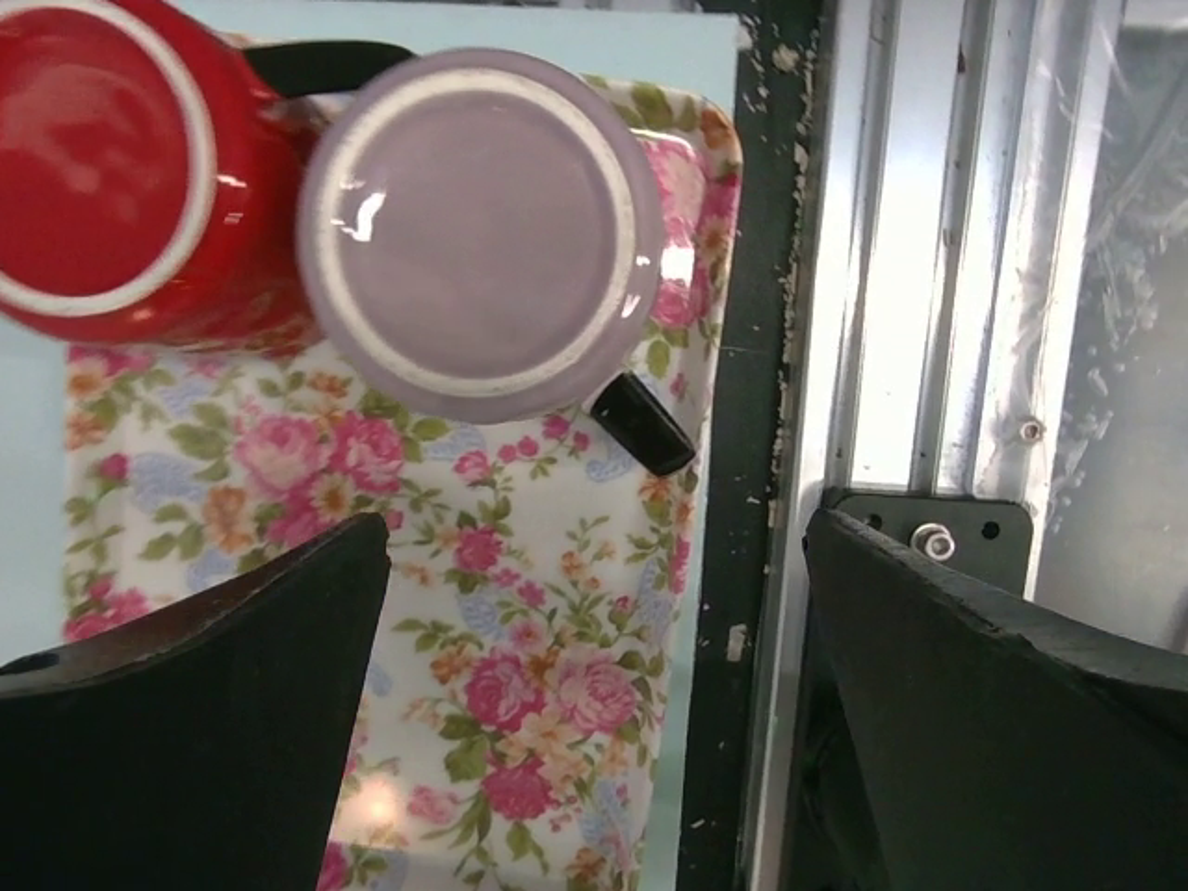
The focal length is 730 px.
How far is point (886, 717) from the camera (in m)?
0.111
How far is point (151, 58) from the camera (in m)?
0.153
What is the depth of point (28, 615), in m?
0.266
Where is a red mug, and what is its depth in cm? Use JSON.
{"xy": [158, 143], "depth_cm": 15.6}
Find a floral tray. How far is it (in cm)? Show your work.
Position in the image: (505, 747)
Opposite edges: (67, 440), (694, 510)
Apparent size = √((694 − 67)² + (510 − 440)²) = 631 px
Real size ≈ 21.1 cm
Distance = focal length × real size ÷ apparent size = 730 × 21.1 ÷ 631 = 24.4 cm
